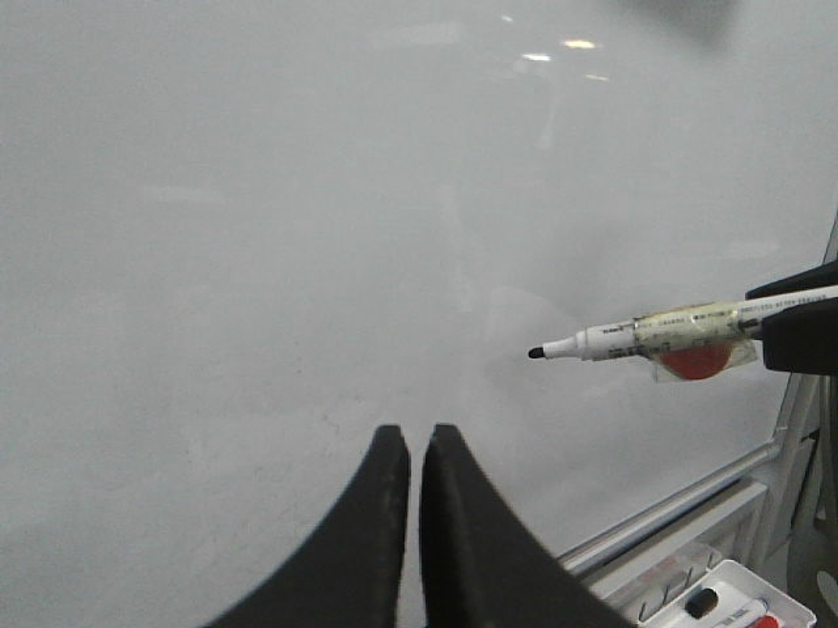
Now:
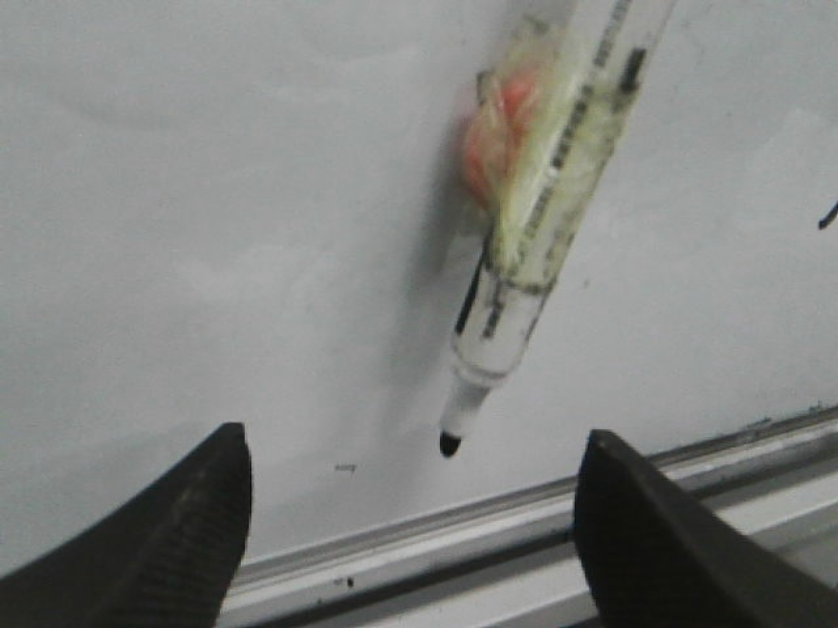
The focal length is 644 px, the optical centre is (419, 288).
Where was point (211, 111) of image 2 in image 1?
[20, 547]
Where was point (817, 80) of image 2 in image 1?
[409, 428]
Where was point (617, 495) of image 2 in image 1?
on the gripper
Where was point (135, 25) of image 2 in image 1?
out of view
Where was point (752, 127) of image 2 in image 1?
hidden
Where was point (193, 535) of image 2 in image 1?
on the gripper
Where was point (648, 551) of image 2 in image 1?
on the gripper
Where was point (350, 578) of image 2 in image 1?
out of view
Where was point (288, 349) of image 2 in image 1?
out of view
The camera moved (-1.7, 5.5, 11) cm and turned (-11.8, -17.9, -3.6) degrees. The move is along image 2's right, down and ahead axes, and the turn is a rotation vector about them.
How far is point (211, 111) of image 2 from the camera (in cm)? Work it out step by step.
Same point in image 1: (20, 547)
Lens distortion: small
Without the rotation = (20, 547) rotated by (11.8, 17.9, 3.6) degrees = (264, 365)
Shift in y = 365 − 111 = 254 px
Pixels from centre = 365 − 288 = 77 px
Depth = (focal length × move down − pixels from centre × move ahead) ÷ shift = (644 × 5.5 − 77 × 11) ÷ 254 = (3542 − 847) ÷ 254 = 2695 ÷ 254 = 10.6 cm
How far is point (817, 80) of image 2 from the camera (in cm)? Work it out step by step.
Same point in image 1: (409, 428)
Lens distortion: small
Without the rotation = (409, 428) rotated by (11.8, 17.9, 3.6) degrees = (609, 301)
Shift in y = 301 − 80 = 221 px
Pixels from centre = 301 − 288 = 13 px
Depth = (focal length × move down − pixels from centre × move ahead) ÷ shift = (644 × 5.5 − 13 × 11) ÷ 221 = (3542 − 143) ÷ 221 = 3399 ÷ 221 = 15.4 cm
